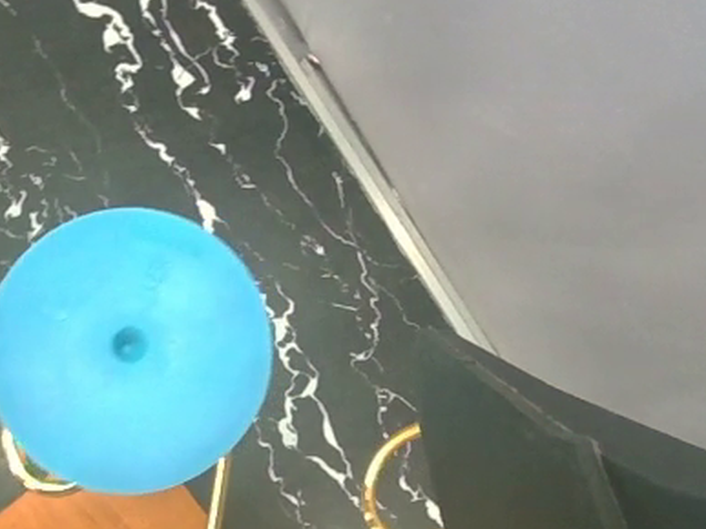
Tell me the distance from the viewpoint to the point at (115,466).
19.2 centimeters

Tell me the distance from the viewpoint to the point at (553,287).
50.6 centimeters

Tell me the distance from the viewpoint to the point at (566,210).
45.1 centimeters

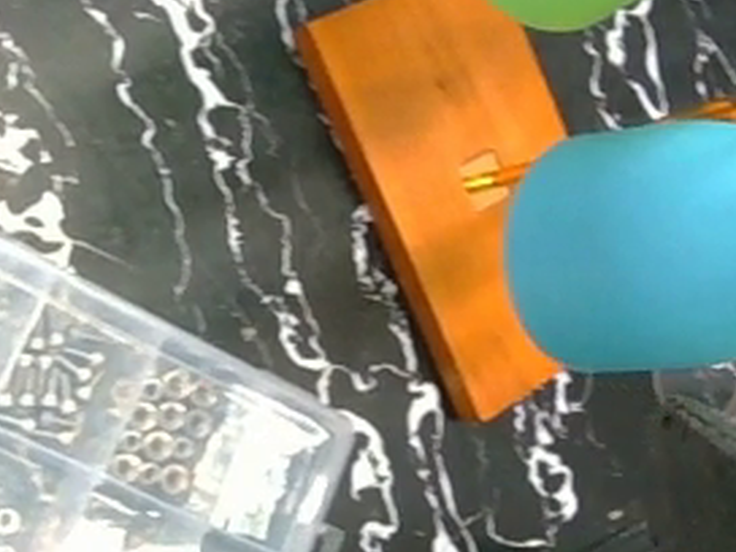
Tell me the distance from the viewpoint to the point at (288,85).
56.5 centimeters

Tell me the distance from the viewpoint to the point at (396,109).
57.0 centimeters

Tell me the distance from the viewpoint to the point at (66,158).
50.4 centimeters

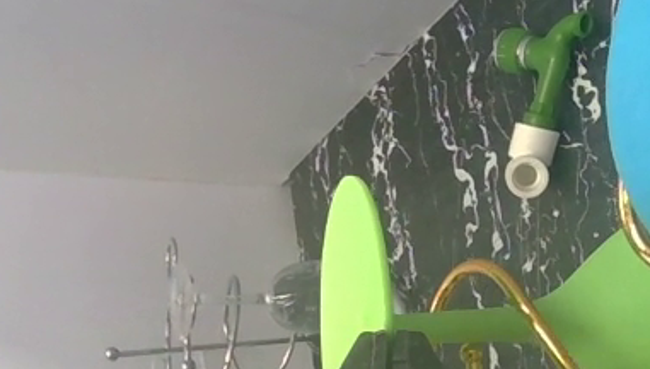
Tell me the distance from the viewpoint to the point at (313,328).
68.6 centimeters

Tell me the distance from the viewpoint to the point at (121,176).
106.6 centimeters

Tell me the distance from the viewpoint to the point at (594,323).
17.8 centimeters

